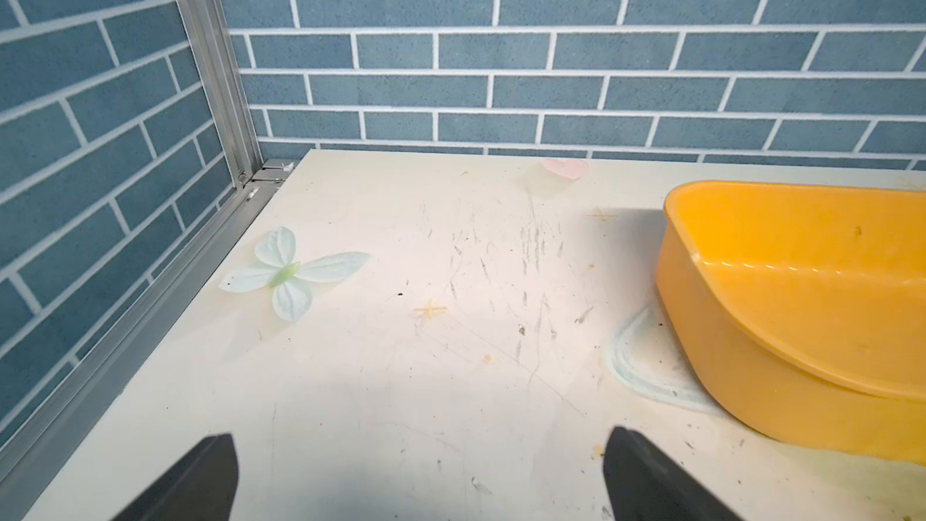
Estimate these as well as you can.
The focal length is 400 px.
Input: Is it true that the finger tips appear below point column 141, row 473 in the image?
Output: no
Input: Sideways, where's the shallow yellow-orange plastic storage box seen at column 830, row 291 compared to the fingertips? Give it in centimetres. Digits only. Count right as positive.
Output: 30.2
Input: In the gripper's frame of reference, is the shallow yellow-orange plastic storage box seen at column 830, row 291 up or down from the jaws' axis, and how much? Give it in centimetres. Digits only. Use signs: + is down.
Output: 9.0
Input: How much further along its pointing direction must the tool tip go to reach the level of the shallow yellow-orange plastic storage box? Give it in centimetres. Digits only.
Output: 17.2
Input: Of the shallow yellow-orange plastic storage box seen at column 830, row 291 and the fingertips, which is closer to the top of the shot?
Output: the shallow yellow-orange plastic storage box seen at column 830, row 291
